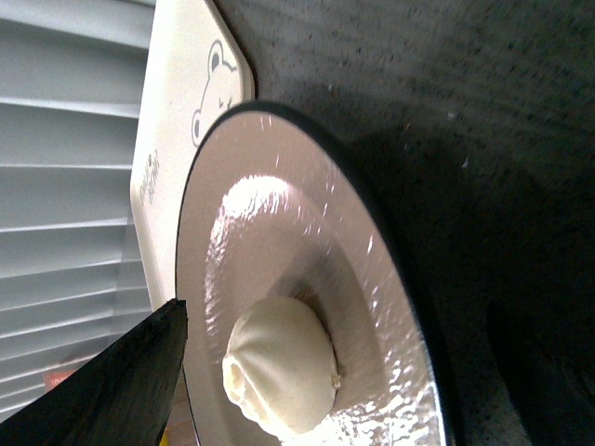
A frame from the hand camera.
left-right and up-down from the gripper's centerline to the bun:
Left 15 millimetres; down 50 millimetres.
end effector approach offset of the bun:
18 millimetres.
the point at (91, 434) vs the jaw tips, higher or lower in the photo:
Lower.
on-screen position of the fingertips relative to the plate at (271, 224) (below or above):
Below.
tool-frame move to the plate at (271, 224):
Left 22 millimetres; down 23 millimetres; forward 88 millimetres.
